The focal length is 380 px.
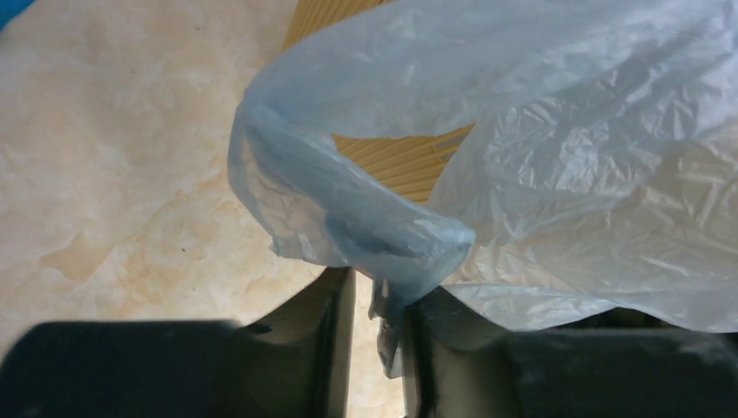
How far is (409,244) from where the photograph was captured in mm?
107

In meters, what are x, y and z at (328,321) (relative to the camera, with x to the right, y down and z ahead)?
(-0.011, 0.026, 0.088)

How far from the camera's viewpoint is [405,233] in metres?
0.107

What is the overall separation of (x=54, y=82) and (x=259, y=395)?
1.060 feet

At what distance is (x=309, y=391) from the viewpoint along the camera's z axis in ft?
0.217

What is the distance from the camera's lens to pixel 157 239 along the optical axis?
0.936 ft

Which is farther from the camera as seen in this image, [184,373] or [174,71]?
[174,71]

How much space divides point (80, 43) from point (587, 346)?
362mm

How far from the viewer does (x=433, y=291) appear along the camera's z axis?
0.101 metres

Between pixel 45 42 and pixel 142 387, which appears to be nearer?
pixel 142 387

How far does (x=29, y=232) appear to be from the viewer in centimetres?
25.1

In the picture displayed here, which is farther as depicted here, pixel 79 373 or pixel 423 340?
pixel 423 340

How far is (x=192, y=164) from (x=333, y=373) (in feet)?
0.843

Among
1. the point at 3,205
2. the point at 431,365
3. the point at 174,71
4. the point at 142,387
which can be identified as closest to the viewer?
the point at 142,387

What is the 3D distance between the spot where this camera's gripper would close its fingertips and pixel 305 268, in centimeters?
20.0

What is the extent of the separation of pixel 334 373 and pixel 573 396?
0.078 metres

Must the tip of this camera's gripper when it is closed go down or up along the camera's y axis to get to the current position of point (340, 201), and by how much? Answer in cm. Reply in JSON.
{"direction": "up", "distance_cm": 2.2}

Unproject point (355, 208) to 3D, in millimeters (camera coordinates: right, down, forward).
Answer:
(-6, 0, 111)

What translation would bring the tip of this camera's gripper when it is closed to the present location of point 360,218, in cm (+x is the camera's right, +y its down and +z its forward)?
(-0.4, -1.7, -3.9)

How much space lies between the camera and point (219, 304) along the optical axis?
0.989 ft

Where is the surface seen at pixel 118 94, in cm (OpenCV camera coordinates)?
(-19.4, -8.7, 28.1)

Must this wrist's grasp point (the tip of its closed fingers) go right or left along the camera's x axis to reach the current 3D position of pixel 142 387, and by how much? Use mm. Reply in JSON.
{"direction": "left", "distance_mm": 19}

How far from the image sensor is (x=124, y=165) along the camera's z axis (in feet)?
0.915

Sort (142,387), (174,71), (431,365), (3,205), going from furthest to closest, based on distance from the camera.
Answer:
1. (174,71)
2. (3,205)
3. (431,365)
4. (142,387)

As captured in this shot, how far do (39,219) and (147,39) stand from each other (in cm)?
15.4

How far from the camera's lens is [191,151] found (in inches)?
11.86

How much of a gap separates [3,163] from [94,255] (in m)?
0.081
